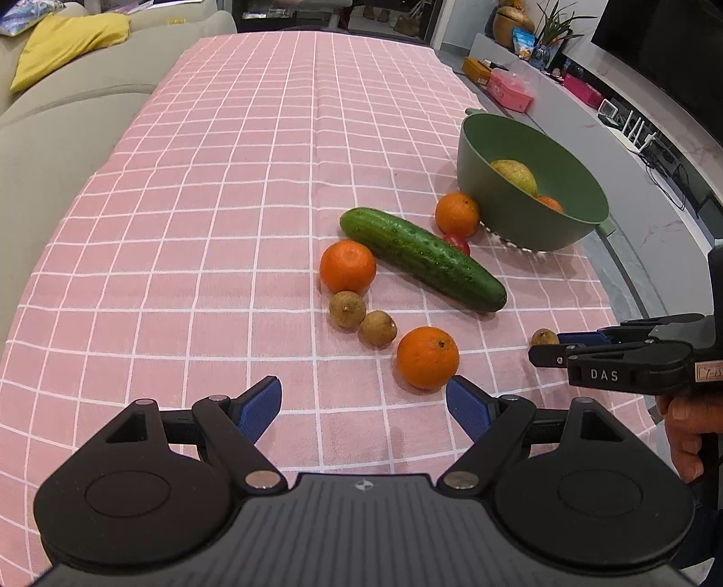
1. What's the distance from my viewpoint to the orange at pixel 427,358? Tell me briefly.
About 22.0 cm.
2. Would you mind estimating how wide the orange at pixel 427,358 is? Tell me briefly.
Roughly 4.4 cm.
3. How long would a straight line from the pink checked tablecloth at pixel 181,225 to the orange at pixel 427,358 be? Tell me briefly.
Approximately 25.0 cm.
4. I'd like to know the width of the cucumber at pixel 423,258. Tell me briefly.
4.0 cm or so.
